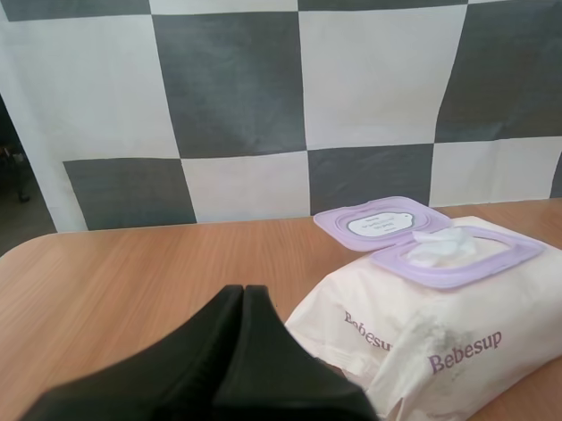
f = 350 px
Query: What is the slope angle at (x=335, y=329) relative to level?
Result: 60 deg
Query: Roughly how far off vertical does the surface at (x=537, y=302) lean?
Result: 53 deg
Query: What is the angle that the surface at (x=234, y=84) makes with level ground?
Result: 86 deg
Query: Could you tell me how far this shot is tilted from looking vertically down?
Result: 61 deg
